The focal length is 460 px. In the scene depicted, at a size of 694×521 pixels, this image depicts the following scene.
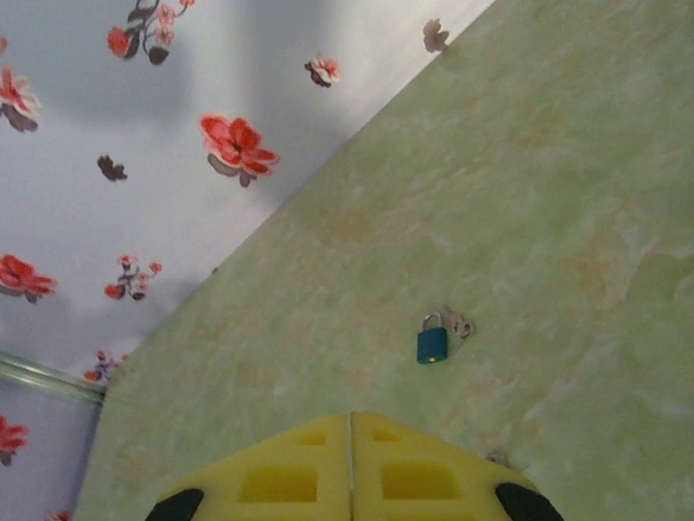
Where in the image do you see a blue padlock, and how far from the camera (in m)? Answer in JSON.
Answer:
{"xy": [433, 344], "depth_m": 0.364}

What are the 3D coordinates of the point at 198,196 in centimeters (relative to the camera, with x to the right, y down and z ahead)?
(-21.9, -9.4, 67.7)

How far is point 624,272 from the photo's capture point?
0.297 meters

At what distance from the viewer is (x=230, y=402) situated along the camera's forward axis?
54.5 centimetres

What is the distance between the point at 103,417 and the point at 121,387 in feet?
0.191

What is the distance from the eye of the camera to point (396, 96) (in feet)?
2.028

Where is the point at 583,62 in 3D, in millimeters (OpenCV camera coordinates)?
(211, -177, 410)

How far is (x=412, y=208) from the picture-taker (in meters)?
0.480

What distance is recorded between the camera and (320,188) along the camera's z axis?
645mm

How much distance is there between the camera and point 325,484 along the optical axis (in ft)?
0.203

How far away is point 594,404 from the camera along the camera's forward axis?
0.271 m

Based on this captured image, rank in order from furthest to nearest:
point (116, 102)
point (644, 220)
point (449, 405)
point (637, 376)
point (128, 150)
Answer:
point (128, 150), point (116, 102), point (449, 405), point (644, 220), point (637, 376)

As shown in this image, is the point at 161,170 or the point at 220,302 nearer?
the point at 161,170

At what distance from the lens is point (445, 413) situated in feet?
1.109

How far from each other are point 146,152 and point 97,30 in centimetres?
15.7

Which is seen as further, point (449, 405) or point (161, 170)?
point (161, 170)

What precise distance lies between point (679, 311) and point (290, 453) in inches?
10.95

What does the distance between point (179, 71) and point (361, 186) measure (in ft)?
0.867
